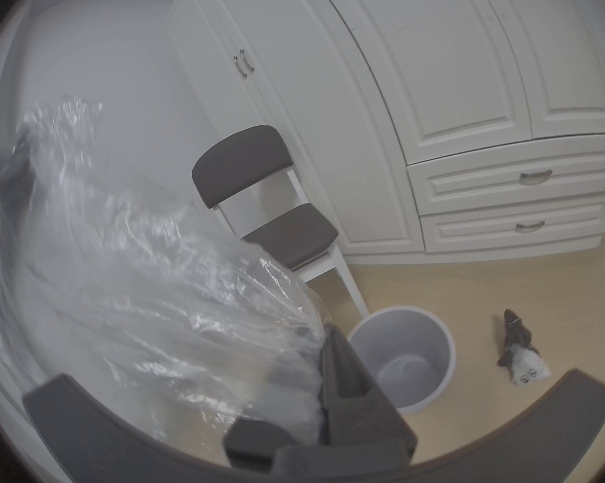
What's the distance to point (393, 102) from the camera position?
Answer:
15.8 inches
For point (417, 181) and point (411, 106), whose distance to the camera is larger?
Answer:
point (417, 181)
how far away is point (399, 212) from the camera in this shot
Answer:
24.4 inches
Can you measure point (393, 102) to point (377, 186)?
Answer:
11.2 inches
